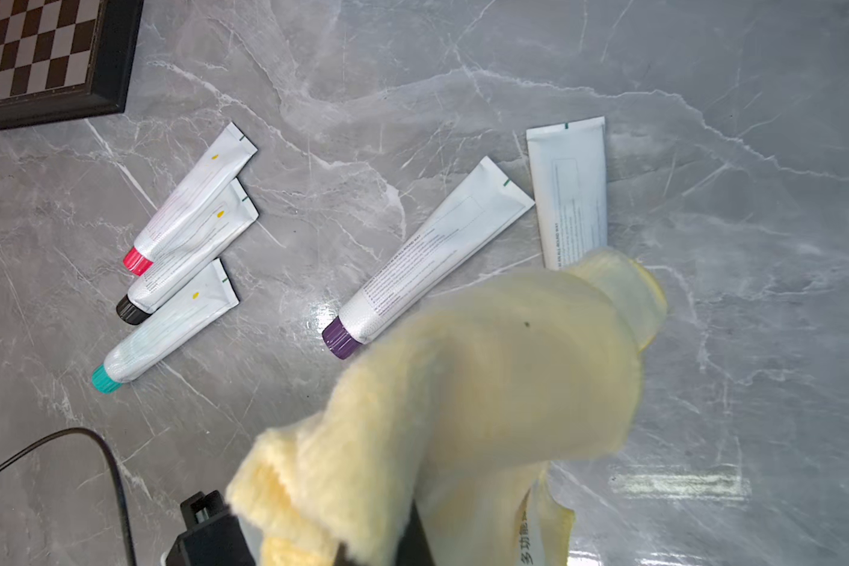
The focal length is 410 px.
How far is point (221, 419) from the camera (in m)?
0.356
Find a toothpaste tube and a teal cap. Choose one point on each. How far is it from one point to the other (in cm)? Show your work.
Toothpaste tube: at (206, 298), depth ≈ 36.8 cm
Teal cap: at (101, 381), depth ≈ 38.0 cm
Gap in the image plane ≈ 12.6 cm
Depth gap = 38.0 − 36.8 = 1.2 cm
Straight-line distance = √(gap in the image plane² + depth gap²) = √(12.6² + 1.2²) = 12.7 cm
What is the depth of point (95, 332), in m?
0.435
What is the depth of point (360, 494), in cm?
7.3
